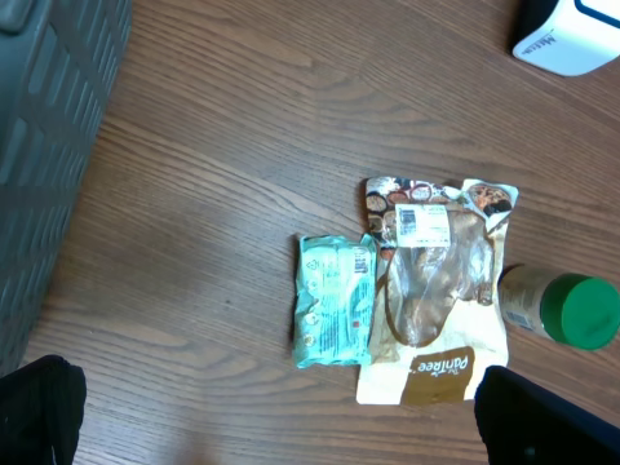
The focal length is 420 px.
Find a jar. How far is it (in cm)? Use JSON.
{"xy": [565, 305], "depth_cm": 36.2}
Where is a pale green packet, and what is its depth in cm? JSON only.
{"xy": [337, 260], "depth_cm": 38.2}
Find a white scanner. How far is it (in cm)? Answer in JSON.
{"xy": [576, 32], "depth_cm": 37.9}
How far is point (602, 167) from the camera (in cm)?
46.2
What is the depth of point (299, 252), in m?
0.399
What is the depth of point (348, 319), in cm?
38.0
